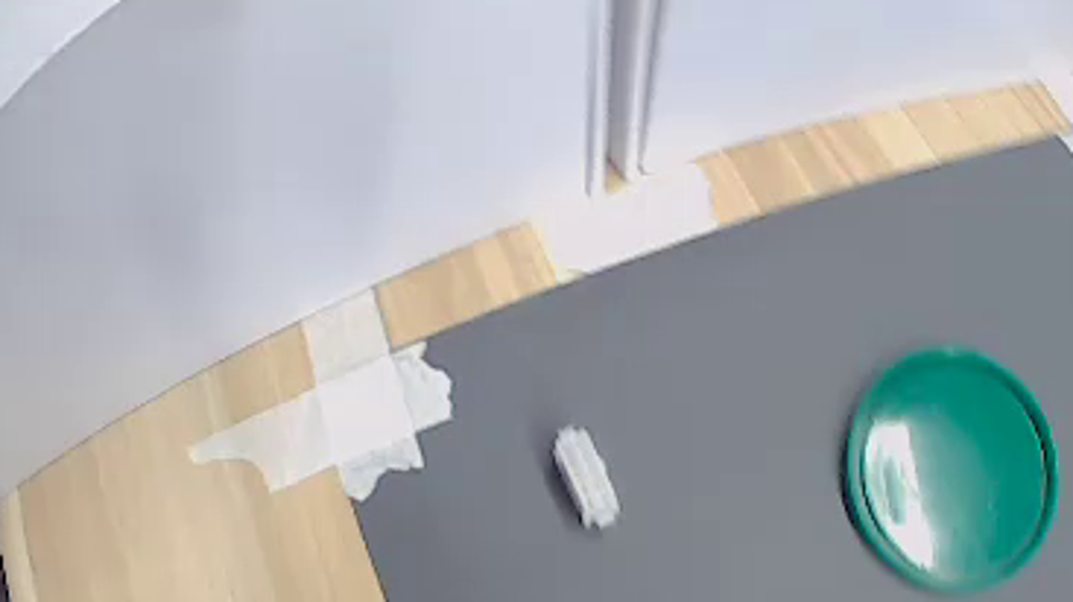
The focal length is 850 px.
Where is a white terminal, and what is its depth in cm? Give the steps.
Pixel: (586, 480)
Opposite edges: (562, 428), (609, 528)
Span in pixels = sqrt((609 - 562)^2 + (528 - 428)^2) = 110 px
True span: about 3.3 cm
Depth = focal length * true span / span in pixels = 850 * 3.3 / 110 = 25.5 cm
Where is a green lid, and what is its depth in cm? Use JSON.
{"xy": [954, 469], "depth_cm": 27.1}
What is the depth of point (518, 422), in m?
0.27
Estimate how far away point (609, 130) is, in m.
0.27
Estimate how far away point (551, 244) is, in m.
0.29
